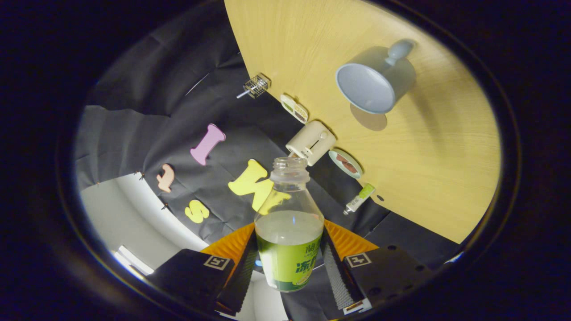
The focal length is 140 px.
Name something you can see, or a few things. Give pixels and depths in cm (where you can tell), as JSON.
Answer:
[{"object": "small tube", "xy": [357, 199], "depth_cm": 61.9}, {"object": "clear plastic bottle", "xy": [289, 222]}, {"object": "pale blue cup", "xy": [373, 82]}, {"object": "wooden table", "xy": [428, 169]}, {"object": "small wire basket", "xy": [256, 86]}, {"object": "little toaster", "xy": [311, 142], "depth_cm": 49.7}]

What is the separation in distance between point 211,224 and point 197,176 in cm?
45.3

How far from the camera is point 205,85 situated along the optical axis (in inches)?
27.39

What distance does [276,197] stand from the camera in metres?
0.106

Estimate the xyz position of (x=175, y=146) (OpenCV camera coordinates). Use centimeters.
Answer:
(-82.7, -14.1, 78.9)

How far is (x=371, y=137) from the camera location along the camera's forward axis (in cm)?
35.4

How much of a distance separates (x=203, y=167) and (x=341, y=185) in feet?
2.946

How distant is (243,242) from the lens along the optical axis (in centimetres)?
9.0

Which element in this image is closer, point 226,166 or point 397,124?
point 397,124

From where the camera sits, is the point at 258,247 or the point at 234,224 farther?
the point at 234,224

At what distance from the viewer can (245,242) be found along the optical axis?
9.1 centimetres

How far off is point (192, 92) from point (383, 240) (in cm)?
175.5

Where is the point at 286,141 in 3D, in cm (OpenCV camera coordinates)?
(-1.9, -13.8, 78.8)

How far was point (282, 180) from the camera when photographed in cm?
10.5

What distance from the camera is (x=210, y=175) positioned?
0.840 meters

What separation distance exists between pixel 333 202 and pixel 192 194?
99.5cm

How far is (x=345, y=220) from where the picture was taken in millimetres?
871

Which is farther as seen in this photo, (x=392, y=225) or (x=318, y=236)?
(x=392, y=225)
